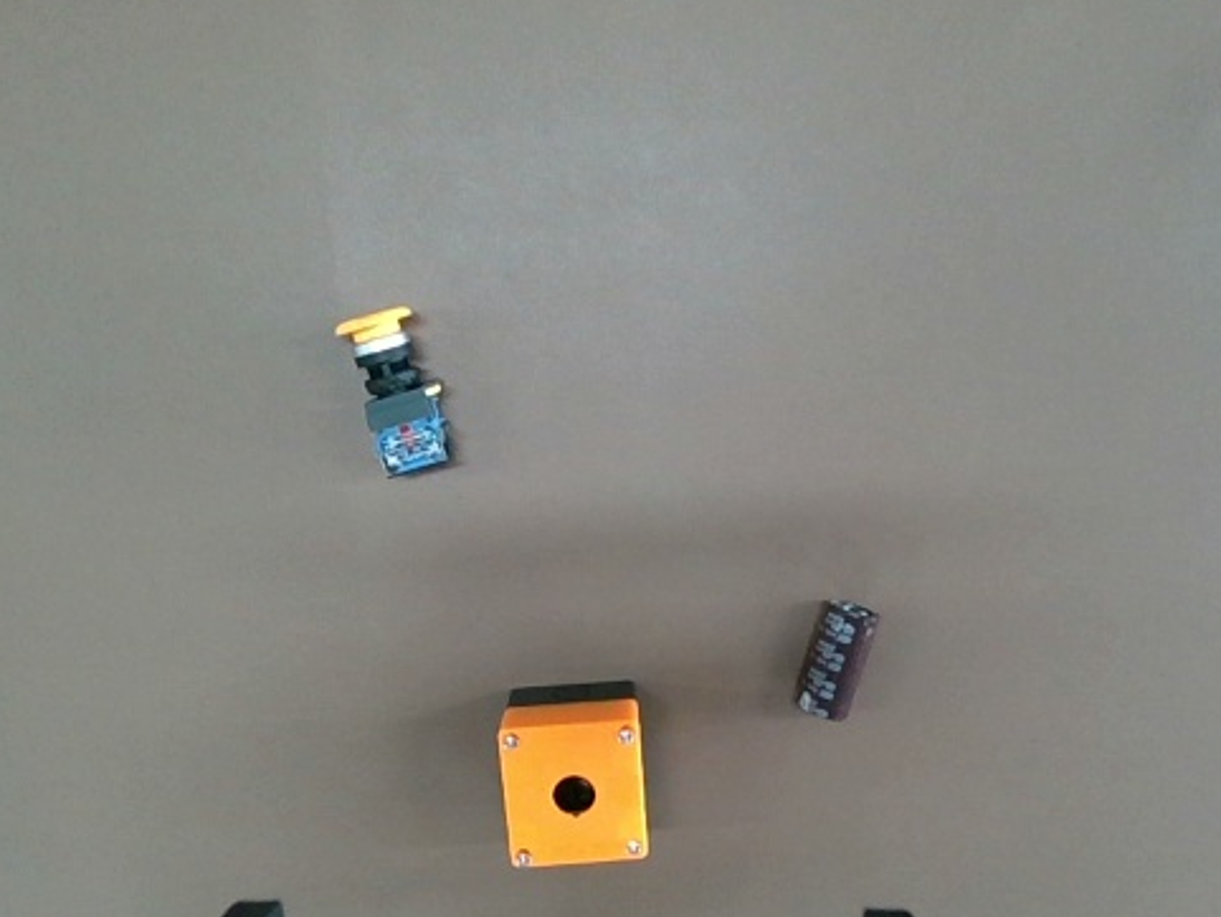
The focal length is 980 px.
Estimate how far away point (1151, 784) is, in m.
0.582
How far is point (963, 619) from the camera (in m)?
0.552
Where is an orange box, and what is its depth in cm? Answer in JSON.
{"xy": [571, 738], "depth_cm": 49.6}
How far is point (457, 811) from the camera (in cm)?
56.9
